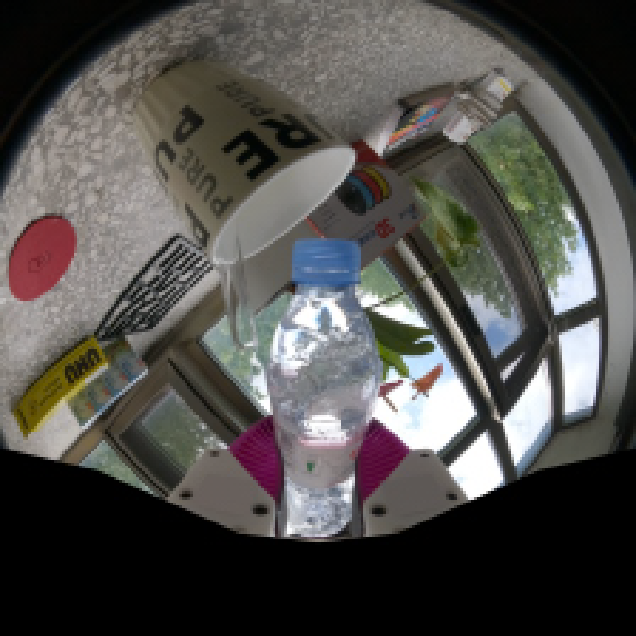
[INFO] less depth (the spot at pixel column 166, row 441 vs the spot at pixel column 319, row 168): spot at pixel column 319, row 168
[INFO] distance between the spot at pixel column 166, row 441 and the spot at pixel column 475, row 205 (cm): 155.2
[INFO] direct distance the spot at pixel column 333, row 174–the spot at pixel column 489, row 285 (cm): 98.0
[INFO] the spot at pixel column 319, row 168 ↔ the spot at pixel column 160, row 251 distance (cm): 26.1
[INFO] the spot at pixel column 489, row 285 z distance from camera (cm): 82.4
